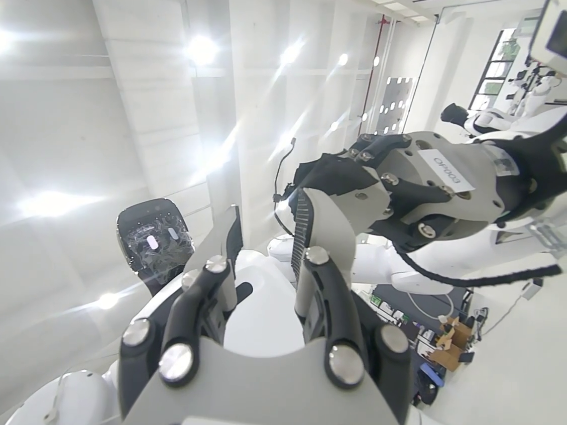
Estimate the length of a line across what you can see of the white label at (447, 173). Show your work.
Physical span ~ 3.4 cm
Opposite edges: (424, 149), (465, 191)
Span in the image = sqrt((465 - 424)**2 + (191 - 149)**2) = 59 px
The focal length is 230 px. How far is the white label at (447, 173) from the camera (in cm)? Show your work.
Distance from the camera = focal length * physical span / span in the image = 230 * 3.4 / 59 = 13.3 cm
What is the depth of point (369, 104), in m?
7.20
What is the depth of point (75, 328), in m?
4.24
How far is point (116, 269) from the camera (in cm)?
455.1
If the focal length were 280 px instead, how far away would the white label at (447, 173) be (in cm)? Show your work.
Distance from the camera = focal length * physical span / span in the image = 280 * 3.4 / 59 = 16.1 cm
